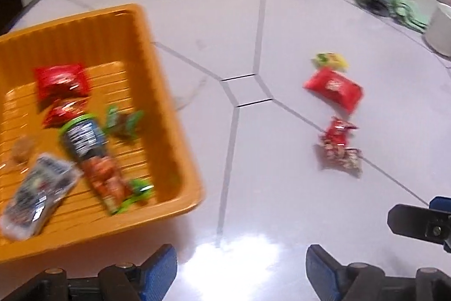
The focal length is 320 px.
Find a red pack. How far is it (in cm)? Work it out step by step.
Position in the image: (328, 82)
Endpoints: (313, 75), (358, 102)
Size in pixels = √((358 - 313)² + (102 - 75)²) = 52 px
Real size ≈ 6.6 cm
Depth = focal length · real size / size in pixels = 320 · 6.6 / 52 = 40.6 cm
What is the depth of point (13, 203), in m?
0.230
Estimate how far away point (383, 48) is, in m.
0.491
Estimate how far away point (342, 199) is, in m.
0.316
